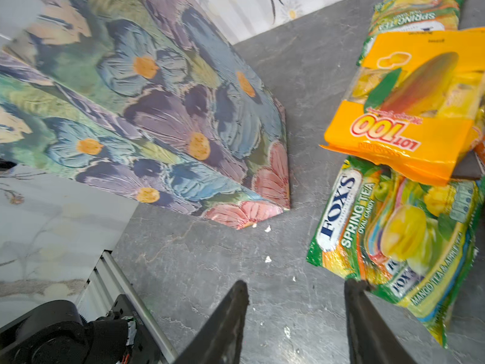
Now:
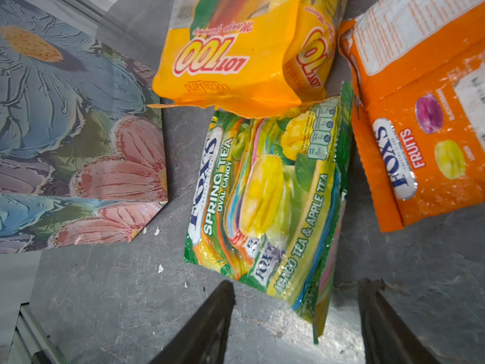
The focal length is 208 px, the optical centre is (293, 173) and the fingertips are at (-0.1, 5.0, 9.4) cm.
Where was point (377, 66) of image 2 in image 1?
out of view
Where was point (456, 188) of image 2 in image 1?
out of view
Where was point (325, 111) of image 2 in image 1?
[464, 189]
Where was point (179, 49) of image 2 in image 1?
[354, 116]
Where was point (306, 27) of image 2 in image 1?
[470, 138]
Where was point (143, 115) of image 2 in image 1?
[281, 140]
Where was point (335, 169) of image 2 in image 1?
[467, 231]
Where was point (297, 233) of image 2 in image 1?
[436, 267]
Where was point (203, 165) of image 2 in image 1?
[338, 194]
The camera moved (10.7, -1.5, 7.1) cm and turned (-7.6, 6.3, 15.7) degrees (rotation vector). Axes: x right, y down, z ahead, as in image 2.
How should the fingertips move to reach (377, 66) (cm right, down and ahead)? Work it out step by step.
Same point in image 1: out of view, so can't triangulate
Depth ≈ 11.8 cm
Right of the camera ≈ 4.7 cm
Down from the camera ≈ -5.7 cm
From the fingertips = (right, down, depth) − fingertips = (4.7, -5.7, 11.8) − (-0.1, 5.0, 9.4) = (4.8, -10.7, 2.4) cm
If I closed now, would that point be between the fingertips? no
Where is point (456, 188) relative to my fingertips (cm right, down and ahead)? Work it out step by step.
Same point in image 1: out of view, so can't triangulate
Depth ≈ 9.7 cm
Right of the camera = (x − centre x) × depth ÷ focal length = (456 − 293) × 9.7 ÷ 208 = 7.6 cm
Down from the camera = (y − centre y) × depth ÷ focal length = (188 − 173) × 9.7 ÷ 208 = 0.7 cm
From the fingertips = (right, down, depth) − fingertips = (7.6, 0.7, 9.7) − (-0.1, 5.0, 9.4) = (7.7, -4.3, 0.3) cm
If I closed now, would that point be between the fingertips? no
